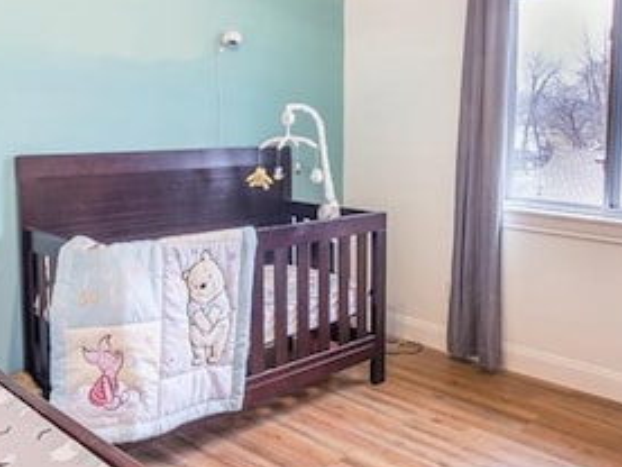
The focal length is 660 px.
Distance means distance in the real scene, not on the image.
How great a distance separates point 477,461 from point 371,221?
3.88 feet

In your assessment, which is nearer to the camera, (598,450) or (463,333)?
(598,450)

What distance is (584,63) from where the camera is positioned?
3034 mm

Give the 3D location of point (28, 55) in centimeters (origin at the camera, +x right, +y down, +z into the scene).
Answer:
(-113, -74, 283)

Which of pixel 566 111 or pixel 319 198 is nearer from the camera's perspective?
pixel 566 111

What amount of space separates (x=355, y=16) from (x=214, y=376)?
2.32m

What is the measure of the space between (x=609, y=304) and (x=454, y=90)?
1355 mm

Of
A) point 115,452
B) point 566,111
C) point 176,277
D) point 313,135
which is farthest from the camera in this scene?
point 313,135

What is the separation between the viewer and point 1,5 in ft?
8.95

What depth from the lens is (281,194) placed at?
3795 millimetres

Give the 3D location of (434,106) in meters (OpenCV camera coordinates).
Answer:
(0.70, -0.71, 3.58)

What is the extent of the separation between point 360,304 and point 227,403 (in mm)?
831

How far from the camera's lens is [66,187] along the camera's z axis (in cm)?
300

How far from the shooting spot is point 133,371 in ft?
8.11

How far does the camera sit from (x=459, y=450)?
2.66m

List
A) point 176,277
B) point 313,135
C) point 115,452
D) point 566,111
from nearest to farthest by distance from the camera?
point 115,452, point 176,277, point 566,111, point 313,135

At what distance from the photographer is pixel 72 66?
2955 mm

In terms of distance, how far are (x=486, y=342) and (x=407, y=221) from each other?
33.8 inches

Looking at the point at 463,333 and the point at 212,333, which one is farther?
the point at 463,333

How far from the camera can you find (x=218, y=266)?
2626 millimetres

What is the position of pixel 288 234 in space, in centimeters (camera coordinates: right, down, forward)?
(-8, 0, 288)

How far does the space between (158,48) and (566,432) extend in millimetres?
2531

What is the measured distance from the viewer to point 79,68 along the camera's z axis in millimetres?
2974
